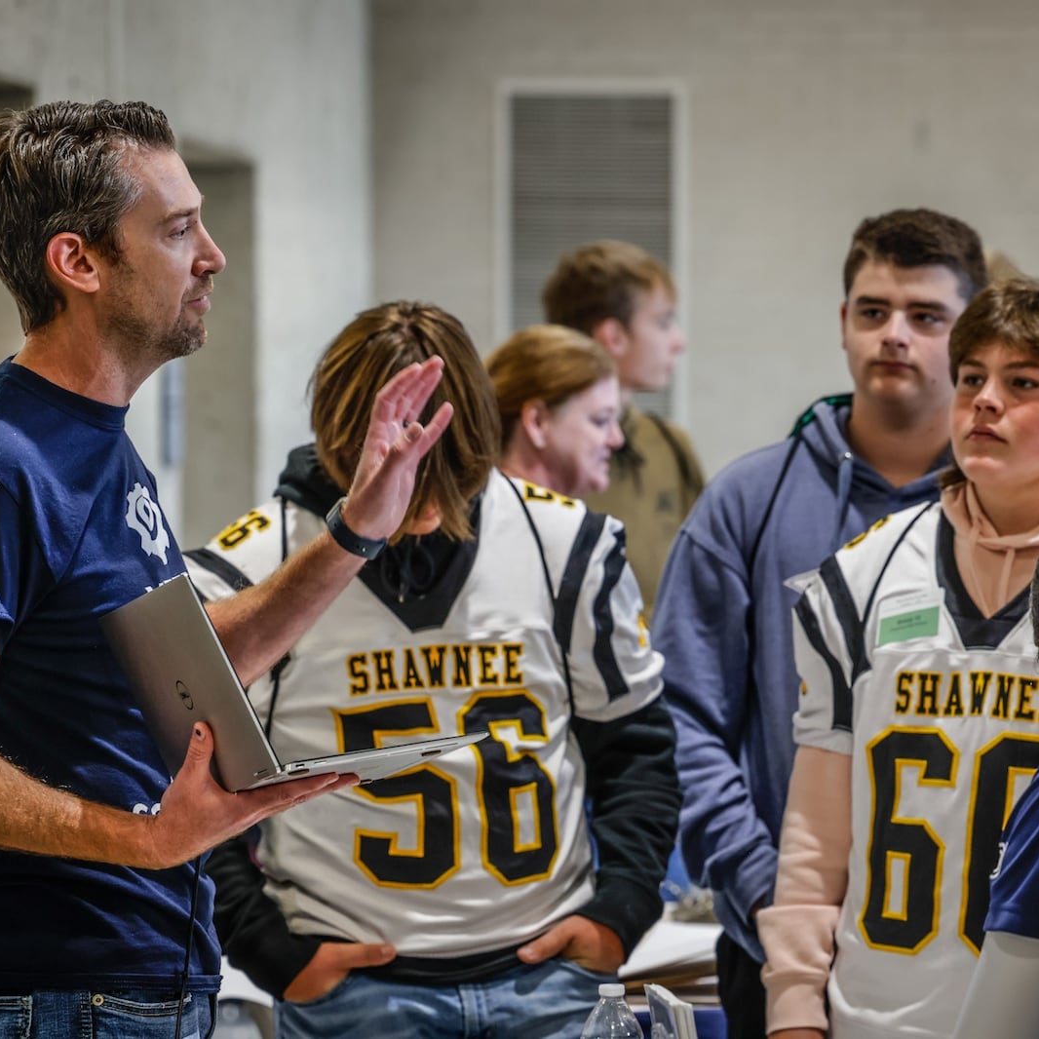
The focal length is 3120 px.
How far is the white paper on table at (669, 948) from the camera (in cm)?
582.0
